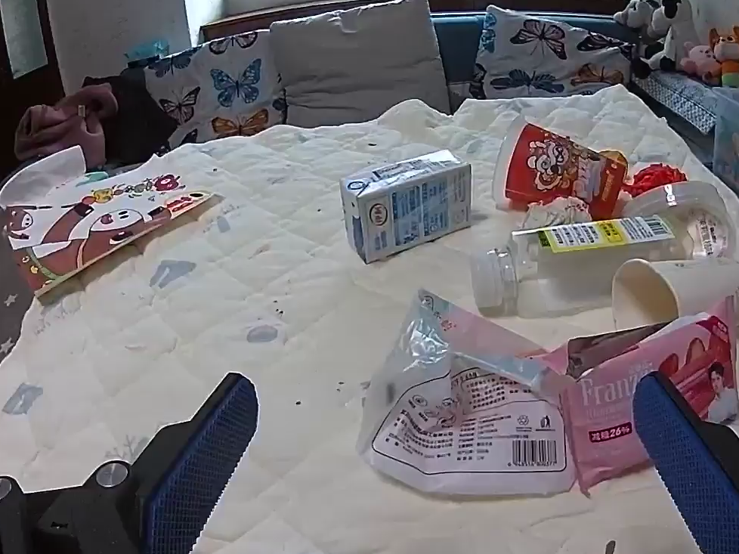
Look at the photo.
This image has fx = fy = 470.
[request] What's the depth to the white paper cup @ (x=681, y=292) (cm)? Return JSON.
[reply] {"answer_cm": 24.7}
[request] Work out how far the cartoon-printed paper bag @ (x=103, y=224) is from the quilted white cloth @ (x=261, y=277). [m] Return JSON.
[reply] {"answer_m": 0.257}
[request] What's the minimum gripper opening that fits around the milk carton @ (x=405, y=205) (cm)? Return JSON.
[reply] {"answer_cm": 7.3}
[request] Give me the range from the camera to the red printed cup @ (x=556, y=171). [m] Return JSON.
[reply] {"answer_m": 0.405}
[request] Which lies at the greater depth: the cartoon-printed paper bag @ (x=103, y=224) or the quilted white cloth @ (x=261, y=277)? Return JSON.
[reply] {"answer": "cartoon-printed paper bag"}
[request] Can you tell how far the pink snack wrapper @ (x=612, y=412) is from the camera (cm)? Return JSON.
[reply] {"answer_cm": 20.8}
